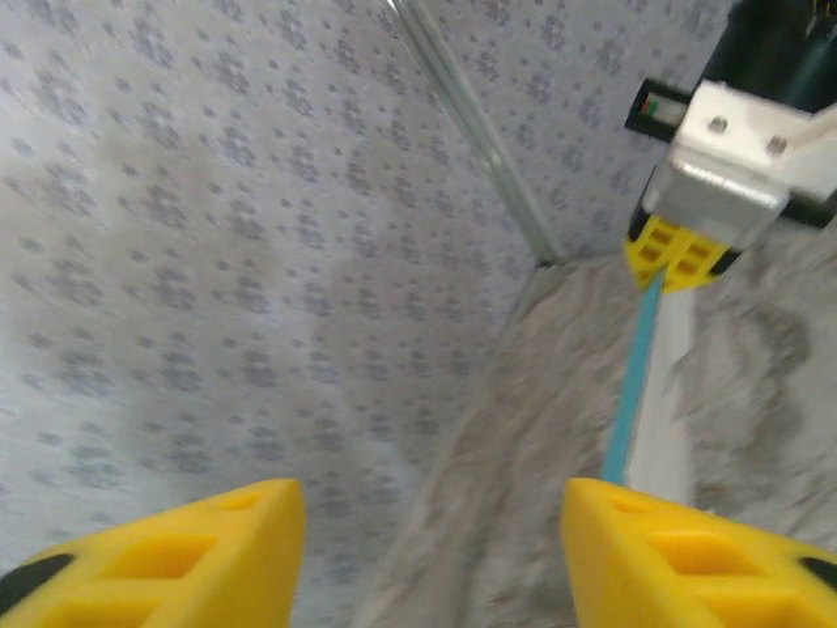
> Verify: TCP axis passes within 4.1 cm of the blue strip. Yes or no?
No
